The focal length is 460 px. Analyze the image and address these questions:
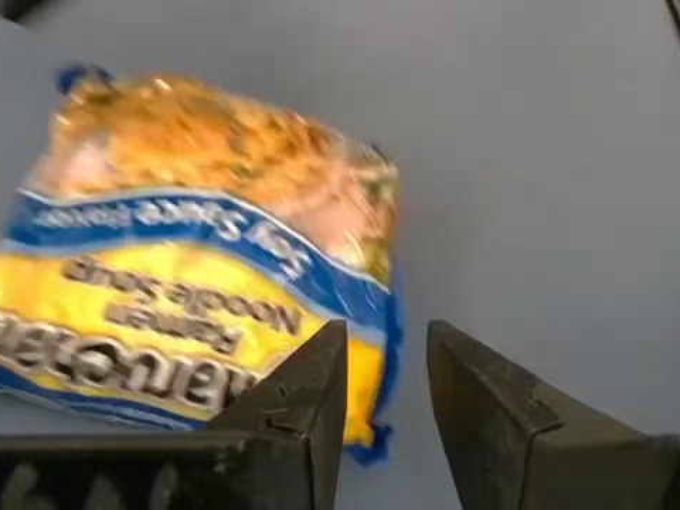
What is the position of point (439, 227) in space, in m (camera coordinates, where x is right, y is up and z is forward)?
(0.042, 0.012, 0.193)

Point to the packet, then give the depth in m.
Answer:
[173, 291], 0.126 m

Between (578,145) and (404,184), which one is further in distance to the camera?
(578,145)

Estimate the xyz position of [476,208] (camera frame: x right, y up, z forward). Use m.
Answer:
(0.060, 0.020, 0.201)

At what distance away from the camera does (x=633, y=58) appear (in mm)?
277

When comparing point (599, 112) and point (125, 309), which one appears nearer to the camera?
point (125, 309)

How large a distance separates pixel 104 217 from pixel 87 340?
1.40 inches

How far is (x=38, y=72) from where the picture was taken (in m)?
0.195

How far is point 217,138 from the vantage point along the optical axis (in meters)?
0.147

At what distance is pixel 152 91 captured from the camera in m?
0.151

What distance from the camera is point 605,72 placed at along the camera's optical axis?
0.265 metres

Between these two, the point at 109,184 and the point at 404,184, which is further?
the point at 404,184

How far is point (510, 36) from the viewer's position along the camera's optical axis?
26.6 centimetres

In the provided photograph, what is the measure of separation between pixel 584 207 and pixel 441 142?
2.89 inches

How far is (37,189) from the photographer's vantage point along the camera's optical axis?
0.135 metres

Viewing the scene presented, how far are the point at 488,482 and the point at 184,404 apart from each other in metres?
0.078

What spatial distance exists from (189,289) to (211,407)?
3.2 cm

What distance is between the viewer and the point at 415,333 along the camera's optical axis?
16.8 cm
